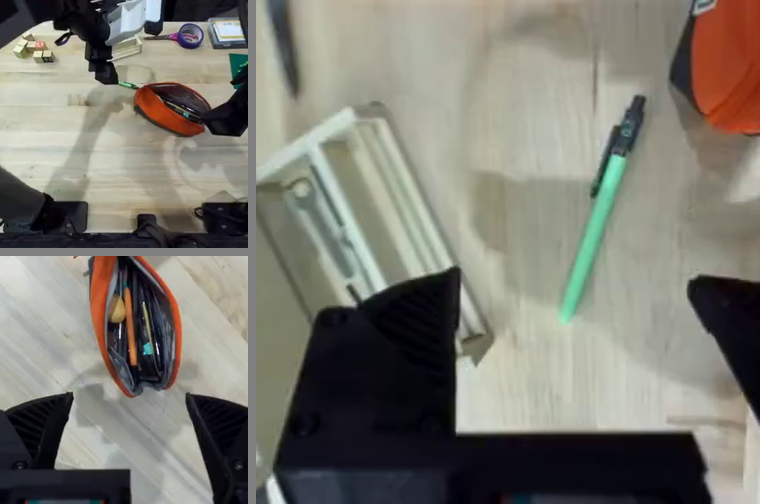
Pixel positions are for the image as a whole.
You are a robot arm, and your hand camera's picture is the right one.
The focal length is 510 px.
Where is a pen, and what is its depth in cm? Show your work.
Pixel: (601, 210)
Edge pixels: (560, 319), (637, 96)
Apparent span = √((637 - 560)² + (319 - 96)²) = 236 px
True span ≈ 14.6 cm
Distance from the camera = focal length · true span / apparent span = 510 · 14.6 / 236 = 31.6 cm
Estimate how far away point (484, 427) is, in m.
0.386
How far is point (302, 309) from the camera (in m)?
0.365
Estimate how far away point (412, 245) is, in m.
0.360
